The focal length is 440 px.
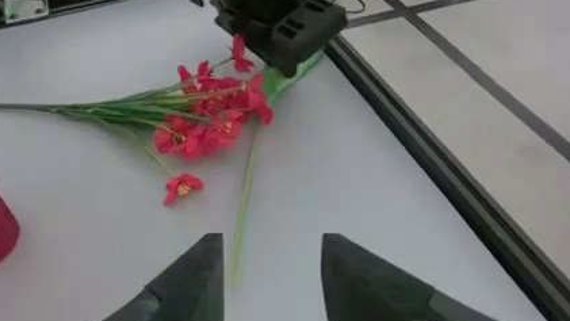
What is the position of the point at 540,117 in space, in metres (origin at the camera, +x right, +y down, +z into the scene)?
(0.933, -0.157, 1.729)

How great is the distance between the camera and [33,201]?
0.335 m

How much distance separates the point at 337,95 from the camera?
0.436 meters

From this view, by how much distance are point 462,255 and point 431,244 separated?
0.071ft

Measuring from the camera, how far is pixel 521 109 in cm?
175.2

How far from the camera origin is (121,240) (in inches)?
12.52

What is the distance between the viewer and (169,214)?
335mm

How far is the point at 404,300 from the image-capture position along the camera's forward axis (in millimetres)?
73

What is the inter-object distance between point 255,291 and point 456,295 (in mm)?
136

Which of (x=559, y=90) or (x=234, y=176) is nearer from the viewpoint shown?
(x=234, y=176)

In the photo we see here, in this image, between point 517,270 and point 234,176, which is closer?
point 517,270

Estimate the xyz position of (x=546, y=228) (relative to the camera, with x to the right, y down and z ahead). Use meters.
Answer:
(0.779, 0.206, 1.402)

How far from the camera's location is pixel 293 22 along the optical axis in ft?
1.224

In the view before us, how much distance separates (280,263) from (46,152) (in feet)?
0.760

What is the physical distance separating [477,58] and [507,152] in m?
0.535

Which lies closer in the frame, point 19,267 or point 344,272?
point 344,272

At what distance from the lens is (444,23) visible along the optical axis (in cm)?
212.6

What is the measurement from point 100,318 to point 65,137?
183 millimetres

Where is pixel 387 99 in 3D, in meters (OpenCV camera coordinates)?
(0.092, -0.055, 0.416)

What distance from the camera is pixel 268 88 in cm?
40.2

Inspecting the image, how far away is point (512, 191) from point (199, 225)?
1.402 meters

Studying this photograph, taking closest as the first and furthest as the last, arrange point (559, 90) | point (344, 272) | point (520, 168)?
point (344, 272)
point (520, 168)
point (559, 90)

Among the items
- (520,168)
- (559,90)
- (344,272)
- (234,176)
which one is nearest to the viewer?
(344,272)
